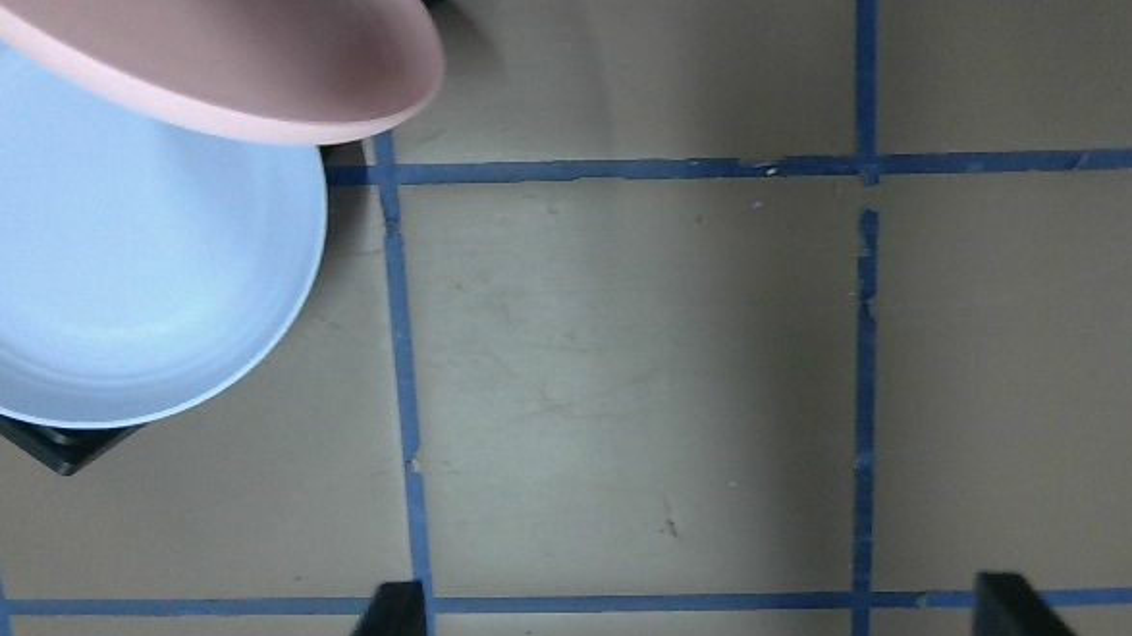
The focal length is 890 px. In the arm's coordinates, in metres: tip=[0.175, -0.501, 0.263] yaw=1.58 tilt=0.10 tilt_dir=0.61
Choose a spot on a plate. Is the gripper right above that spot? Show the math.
Plate: pixel (161, 245)
Going straight down, the gripper lands at: (618, 287)
Gap right in the image ≈ -0.211 m
Gap up in the image ≈ 0.027 m
Image right, in the arm's axes = (cos(yaw), sin(yaw)) = (cos(1.58), sin(1.58)) = (-0.009, 1.000)
Image up, in the arm's axes = (-sin(yaw), cos(yaw)) = (-1.000, -0.009)
Move = gap right × image right + gap up × image up = -0.211 × (-0.009, 1.000) + 0.027 × (-1.000, -0.009) = (-0.025, -0.211) m
Target = tip + move = (0.175, -0.501) + (-0.025, -0.211) = (0.150, -0.712) m
Distance to move = √((-0.025)² + (-0.211)²) = 0.212 m
Lined up (within 0.02 m)? 0.212 ≥ 0.02, so no
